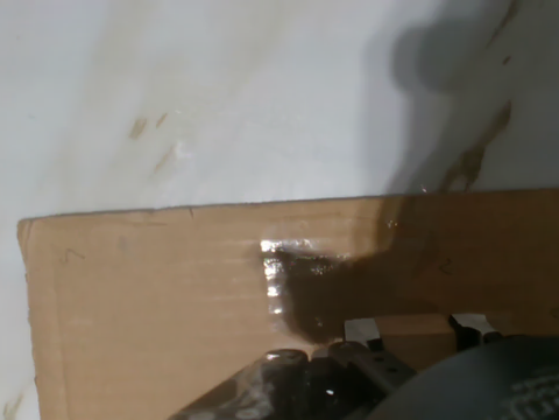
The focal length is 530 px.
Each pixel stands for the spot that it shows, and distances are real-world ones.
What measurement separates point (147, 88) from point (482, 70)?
0.143 meters

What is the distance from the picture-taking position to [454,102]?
0.220 m

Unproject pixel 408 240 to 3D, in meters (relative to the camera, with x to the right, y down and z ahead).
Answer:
(0.055, 0.013, 0.223)

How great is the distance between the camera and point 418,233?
22.3 cm

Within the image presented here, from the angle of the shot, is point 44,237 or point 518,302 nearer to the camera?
point 518,302

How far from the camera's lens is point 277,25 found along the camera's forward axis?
0.737 ft

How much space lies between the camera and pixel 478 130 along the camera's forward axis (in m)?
0.219

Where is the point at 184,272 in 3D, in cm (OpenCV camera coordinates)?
(-4.1, 2.7, 23.4)

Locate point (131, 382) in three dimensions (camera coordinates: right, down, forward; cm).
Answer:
(-6.5, 7.6, 24.0)

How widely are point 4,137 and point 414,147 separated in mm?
177

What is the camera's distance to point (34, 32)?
0.235 metres

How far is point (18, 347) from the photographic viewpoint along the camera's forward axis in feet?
0.810

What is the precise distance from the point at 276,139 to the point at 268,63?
0.032 m

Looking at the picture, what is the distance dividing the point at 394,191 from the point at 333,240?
0.034 metres

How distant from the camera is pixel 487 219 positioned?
0.720ft

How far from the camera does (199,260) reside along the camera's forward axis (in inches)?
9.18

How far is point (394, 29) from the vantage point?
0.220 metres

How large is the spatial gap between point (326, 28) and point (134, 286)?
5.45 inches

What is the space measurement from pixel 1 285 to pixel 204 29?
144 mm
